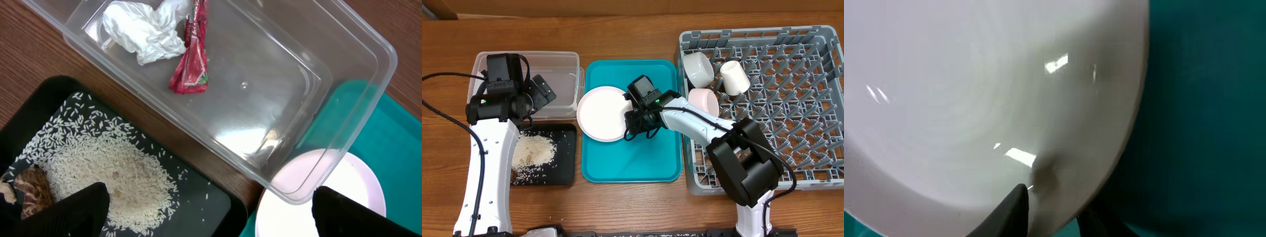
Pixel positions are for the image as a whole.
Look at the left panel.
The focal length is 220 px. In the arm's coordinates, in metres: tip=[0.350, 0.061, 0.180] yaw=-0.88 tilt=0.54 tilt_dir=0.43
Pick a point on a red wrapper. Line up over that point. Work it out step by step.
Red wrapper: pixel (191, 62)
Spot straight below the gripper: (189, 154)
Offset right in the image ≈ -0.001 m
Offset up in the image ≈ 0.110 m
Image right, in the arm's axes = (cos(yaw), sin(yaw)) = (cos(-0.88), sin(-0.88)) = (0.637, -0.771)
Image up, in the arm's axes = (-sin(yaw), cos(yaw)) = (0.771, 0.637)
Move = offset right * image right + offset up * image up = -0.001 * (0.637, -0.771) + 0.110 * (0.771, 0.637) = (0.084, 0.071) m
New position = tip + move = (0.350, 0.061) + (0.084, 0.071) = (0.434, 0.132) m
Length of the move = sqrt(0.084^2 + 0.071^2) = 0.110 m
Already lined up (within 0.02 m)? 0.110 >= 0.02, so no
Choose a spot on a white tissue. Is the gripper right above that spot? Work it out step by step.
White tissue: pixel (142, 33)
Spot straight below the gripper: (189, 154)
Offset right in the image ≈ -0.053 m
Offset up in the image ≈ 0.131 m
Image right, in the arm's axes = (cos(yaw), sin(yaw)) = (cos(-0.88), sin(-0.88)) = (0.637, -0.771)
Image up, in the arm's axes = (-sin(yaw), cos(yaw)) = (0.771, 0.637)
Move = offset right * image right + offset up * image up = -0.053 * (0.637, -0.771) + 0.131 * (0.771, 0.637) = (0.067, 0.124) m
New position = tip + move = (0.350, 0.061) + (0.067, 0.124) = (0.417, 0.185) m
Length of the move = sqrt(0.067^2 + 0.124^2) = 0.141 m
Lined up (within 0.02 m)? 0.141 >= 0.02, so no
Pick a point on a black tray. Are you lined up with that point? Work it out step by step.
Black tray: pixel (217, 197)
Spot straight below the gripper: (189, 154)
Offset right in the image ≈ 0.038 m
Offset up in the image ≈ -0.055 m
Image right, in the arm's axes = (cos(yaw), sin(yaw)) = (cos(-0.88), sin(-0.88)) = (0.637, -0.771)
Image up, in the arm's axes = (-sin(yaw), cos(yaw)) = (0.771, 0.637)
Move = offset right * image right + offset up * image up = 0.038 * (0.637, -0.771) + (-0.055) * (0.771, 0.637) = (-0.018, -0.064) m
New position = tip + move = (0.350, 0.061) + (-0.018, -0.064) = (0.332, -0.003) m
Length of the move = sqrt((-0.018)^2 + (-0.064)^2) = 0.066 m
Lined up (within 0.02 m)? 0.066 >= 0.02, so no
